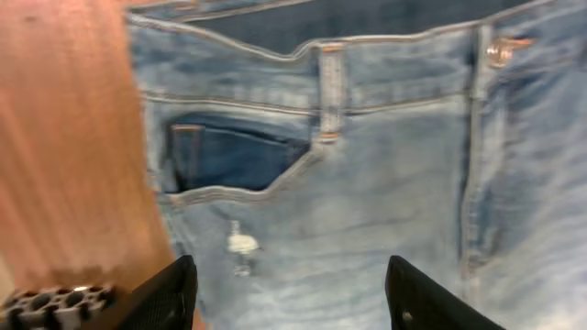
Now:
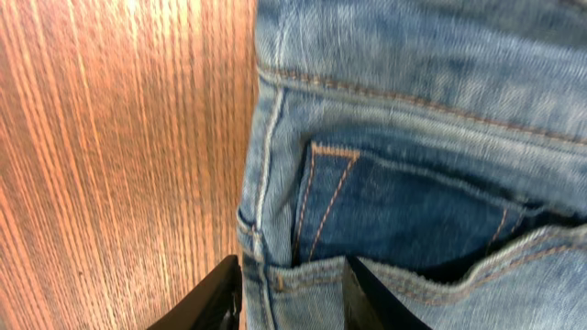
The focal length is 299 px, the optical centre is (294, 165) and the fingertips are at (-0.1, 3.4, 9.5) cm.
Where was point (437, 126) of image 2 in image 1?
[232, 108]
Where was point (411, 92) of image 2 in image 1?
[211, 95]
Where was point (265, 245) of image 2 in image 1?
[160, 181]
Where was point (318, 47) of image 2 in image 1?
[157, 81]
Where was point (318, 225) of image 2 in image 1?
[191, 168]
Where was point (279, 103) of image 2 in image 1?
[148, 107]
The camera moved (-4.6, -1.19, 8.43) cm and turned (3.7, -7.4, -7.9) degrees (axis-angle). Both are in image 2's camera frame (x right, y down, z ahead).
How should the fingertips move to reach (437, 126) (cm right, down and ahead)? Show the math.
Match in image 1: (232, 108)
Lens distortion: small
With the camera's turn undone = (232, 108) rotated by (-3.7, 7.4, 7.9) degrees = (279, 123)
Disparity in x = 279 - 437 = -158 px
Pixels from centre = 279 - 294 = -15 px
Depth = (focal length * move right - pixels from centre * move ahead) / disparity = (299 * (-4.6) - (-15) * 8.43) / (-158) = (-1375.4 - (-126.45)) / (-158) = -1248.95 / (-158) = 7.9 cm
Right of the camera = (x - centre x) * depth / focal length = (437 - 294) * 7.9 / 299 = 3.8 cm
Down from the camera = (y - centre y) * depth / focal length = (126 - 165) * 7.9 / 299 = -1.0 cm
Offset = (right, down, depth) - fingertips = (3.8, -1.0, 7.9) - (-0.1, 3.4, 9.5) = (3.9, -4.4, -1.6) cm
Would the fingertips close on that exact spot? no
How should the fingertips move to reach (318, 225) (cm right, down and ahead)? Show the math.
Match in image 1: (191, 168)
Lens distortion: small
With the camera's turn undone = (191, 168) rotated by (-3.7, 7.4, 7.9) degrees = (232, 176)
Disparity in x = 232 - 318 = -86 px
Pixels from centre = 232 - 294 = -62 px
Depth = (focal length * move right - pixels from centre * move ahead) / disparity = (299 * (-4.6) - (-62) * 8.43) / (-86) = (-1375.4 - (-522.66)) / (-86) = -852.74 / (-86) = 9.9 cm
Right of the camera = (x - centre x) * depth / focal length = (318 - 294) * 9.9 / 299 = 0.8 cm
Down from the camera = (y - centre y) * depth / focal length = (225 - 165) * 9.9 / 299 = 2.0 cm
Offset = (right, down, depth) - fingertips = (0.8, 2.0, 9.9) - (-0.1, 3.4, 9.5) = (0.9, -1.4, 0.4) cm
Would the fingertips close on that exact spot? maybe
